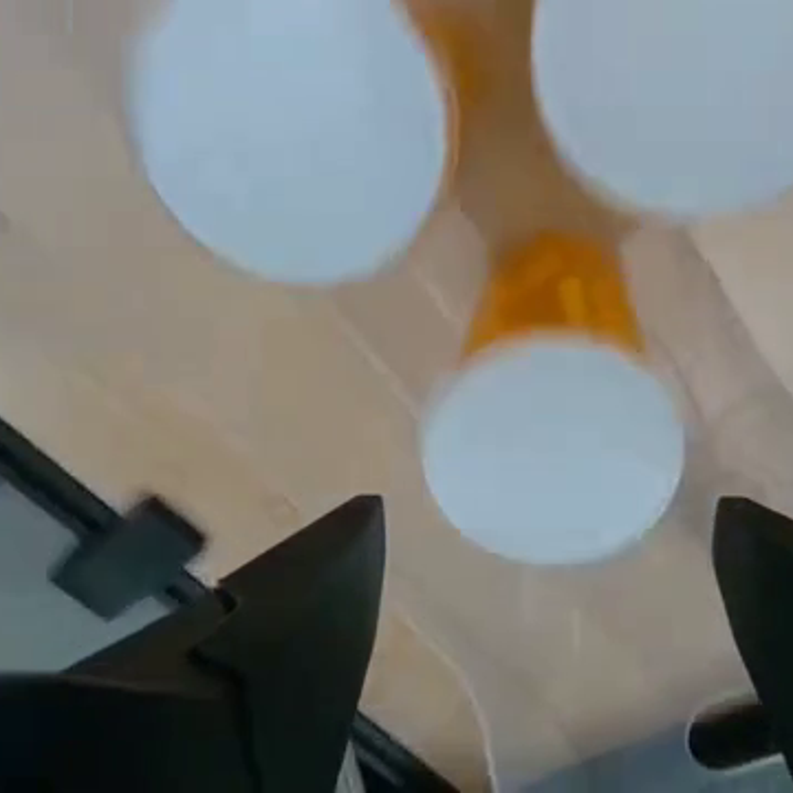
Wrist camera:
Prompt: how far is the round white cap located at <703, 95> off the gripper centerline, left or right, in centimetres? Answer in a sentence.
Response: Seen from the wrist camera, the round white cap located at <703, 95> is offset from the fingertips by 1.6 centimetres right.

